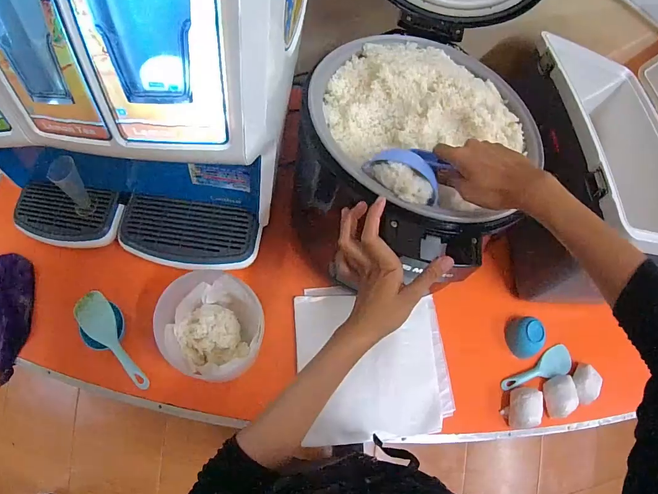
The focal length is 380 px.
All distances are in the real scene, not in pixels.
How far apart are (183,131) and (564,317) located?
144.2cm

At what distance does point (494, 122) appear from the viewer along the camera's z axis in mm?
486

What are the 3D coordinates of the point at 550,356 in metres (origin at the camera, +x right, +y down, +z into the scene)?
(0.484, 0.241, 0.706)

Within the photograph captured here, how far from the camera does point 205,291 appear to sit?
610 mm

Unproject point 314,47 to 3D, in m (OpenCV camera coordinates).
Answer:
(-0.027, -0.422, 0.730)

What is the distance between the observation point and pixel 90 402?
3.824 ft

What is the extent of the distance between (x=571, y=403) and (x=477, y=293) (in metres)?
0.325

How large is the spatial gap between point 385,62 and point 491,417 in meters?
0.652

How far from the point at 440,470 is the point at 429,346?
3.149 feet

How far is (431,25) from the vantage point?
0.573 meters

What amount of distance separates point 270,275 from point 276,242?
65 mm

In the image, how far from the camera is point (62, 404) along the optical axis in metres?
1.216

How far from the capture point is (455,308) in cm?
72.8

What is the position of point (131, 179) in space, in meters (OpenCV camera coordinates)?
(-0.362, -0.122, 0.625)

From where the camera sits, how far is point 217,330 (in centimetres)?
57.6

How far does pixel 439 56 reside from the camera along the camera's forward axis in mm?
549

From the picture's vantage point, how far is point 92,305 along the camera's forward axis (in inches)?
22.51
